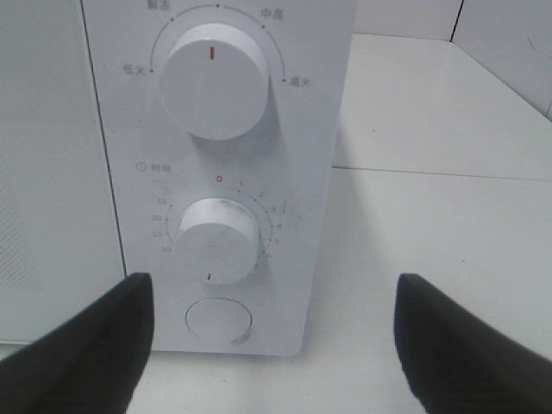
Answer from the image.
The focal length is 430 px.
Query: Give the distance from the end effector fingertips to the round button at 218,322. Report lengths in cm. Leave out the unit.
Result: 12.1
